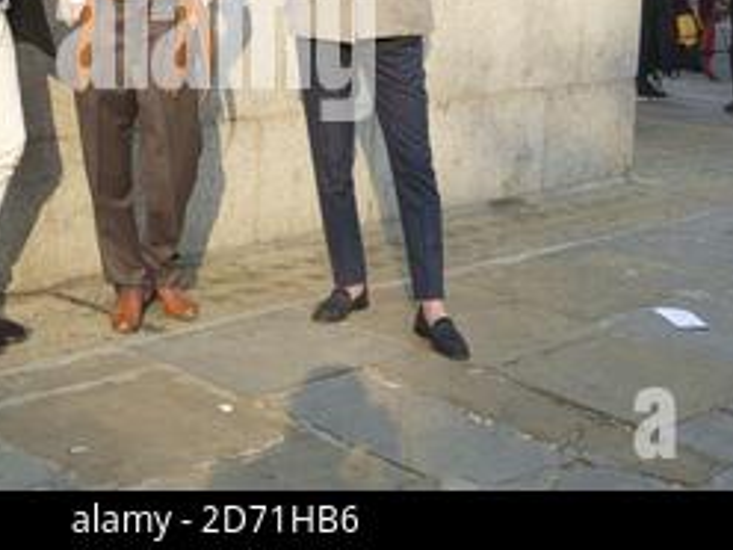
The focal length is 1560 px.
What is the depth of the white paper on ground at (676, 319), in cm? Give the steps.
Opposite edges: (652, 311), (708, 327)
Real size ≈ 20.8 cm
Size in the image = √((708 - 652)² + (327 - 311)²) = 58 px
Depth = focal length × real size / size in the image = 1560 × 20.8 / 58 = 559.4 cm
